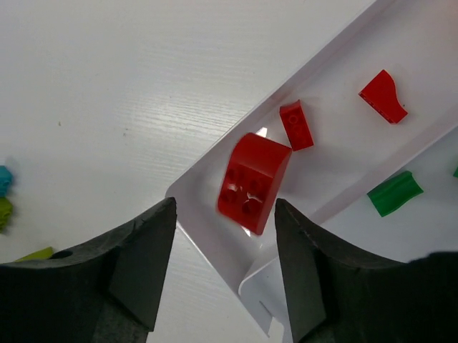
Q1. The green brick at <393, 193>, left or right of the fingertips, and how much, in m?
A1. right by 0.114 metres

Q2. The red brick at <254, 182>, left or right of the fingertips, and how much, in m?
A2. right by 0.017 metres

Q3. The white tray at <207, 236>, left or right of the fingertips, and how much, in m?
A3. left by 0.017 metres

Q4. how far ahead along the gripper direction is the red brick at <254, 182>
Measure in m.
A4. around 0.022 metres

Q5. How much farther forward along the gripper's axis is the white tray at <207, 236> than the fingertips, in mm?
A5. around 24 millimetres

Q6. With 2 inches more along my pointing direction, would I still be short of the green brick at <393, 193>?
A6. no

